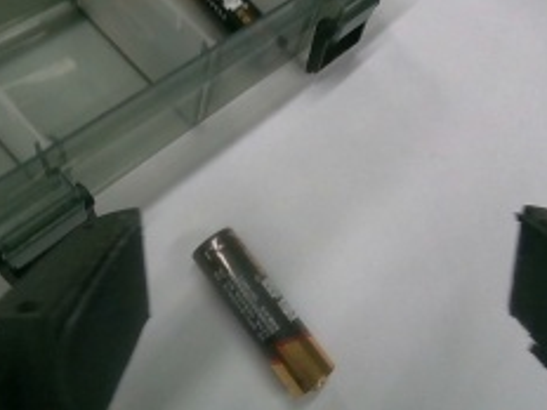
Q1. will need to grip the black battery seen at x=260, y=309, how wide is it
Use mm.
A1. 13 millimetres

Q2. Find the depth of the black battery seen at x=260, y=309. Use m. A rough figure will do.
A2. 0.14 metres

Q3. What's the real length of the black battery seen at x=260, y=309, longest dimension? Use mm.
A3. 49 millimetres

